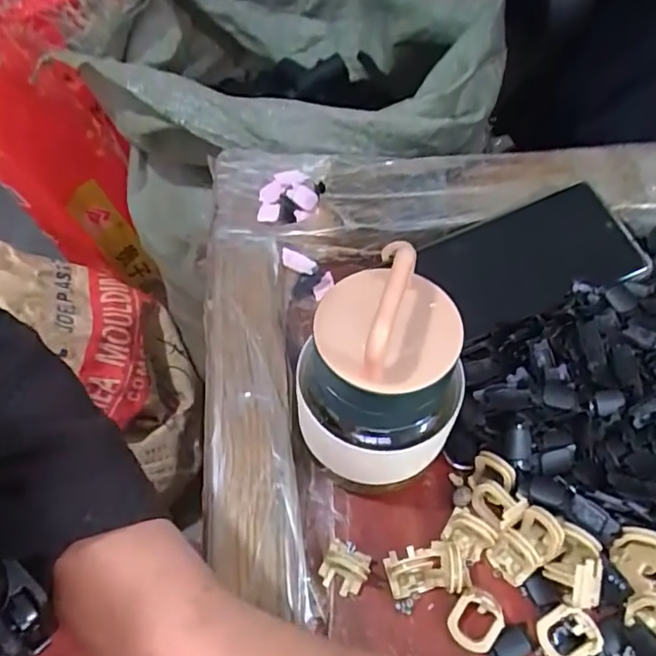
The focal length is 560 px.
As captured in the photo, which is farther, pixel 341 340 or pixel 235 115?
pixel 235 115

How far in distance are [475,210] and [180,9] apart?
537 millimetres

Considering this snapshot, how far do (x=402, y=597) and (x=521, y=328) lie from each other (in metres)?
0.155

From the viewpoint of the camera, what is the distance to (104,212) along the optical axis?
0.796 meters

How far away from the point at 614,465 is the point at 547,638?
8.7 cm

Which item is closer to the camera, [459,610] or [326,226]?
[459,610]

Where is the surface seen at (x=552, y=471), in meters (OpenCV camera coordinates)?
(0.113, 0.072, 0.281)

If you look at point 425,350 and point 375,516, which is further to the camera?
point 375,516

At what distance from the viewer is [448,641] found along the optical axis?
25.9 centimetres

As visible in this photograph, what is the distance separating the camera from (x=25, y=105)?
0.661 metres

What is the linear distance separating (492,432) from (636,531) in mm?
79

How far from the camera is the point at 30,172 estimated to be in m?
0.680

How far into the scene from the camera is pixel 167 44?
0.637 meters

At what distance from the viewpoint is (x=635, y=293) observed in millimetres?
321

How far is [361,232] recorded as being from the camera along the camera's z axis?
36.7cm

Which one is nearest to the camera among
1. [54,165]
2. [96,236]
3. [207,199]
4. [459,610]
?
[459,610]

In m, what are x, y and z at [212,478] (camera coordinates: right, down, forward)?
(-0.059, 0.077, 0.285)

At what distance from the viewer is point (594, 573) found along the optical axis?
255mm

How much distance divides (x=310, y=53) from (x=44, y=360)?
58.6 cm

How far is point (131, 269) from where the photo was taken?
0.895 meters

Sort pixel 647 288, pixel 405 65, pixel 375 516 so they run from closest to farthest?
pixel 375 516 → pixel 647 288 → pixel 405 65

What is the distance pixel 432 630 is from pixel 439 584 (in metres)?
0.020

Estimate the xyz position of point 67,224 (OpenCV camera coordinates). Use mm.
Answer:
(-353, -141, 761)
